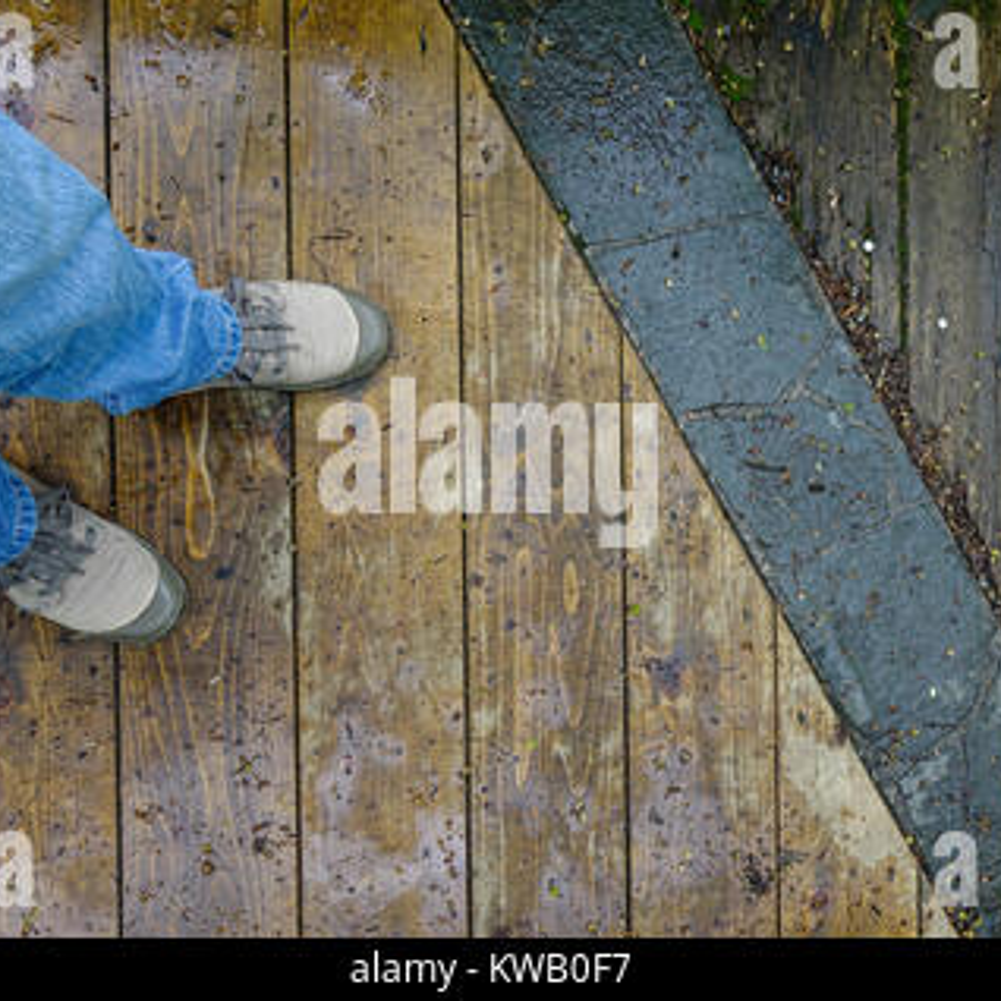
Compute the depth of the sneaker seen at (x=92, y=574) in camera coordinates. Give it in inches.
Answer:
The depth is 39.2 inches.
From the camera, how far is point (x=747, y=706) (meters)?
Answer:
The depth is 1.083 meters.
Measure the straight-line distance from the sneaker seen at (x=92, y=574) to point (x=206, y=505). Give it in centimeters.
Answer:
~11.4 centimeters
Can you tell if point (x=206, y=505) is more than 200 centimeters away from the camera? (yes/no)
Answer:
No
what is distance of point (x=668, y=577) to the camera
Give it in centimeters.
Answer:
Around 107.6 centimeters.
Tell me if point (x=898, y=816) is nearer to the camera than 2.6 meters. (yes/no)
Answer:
Yes
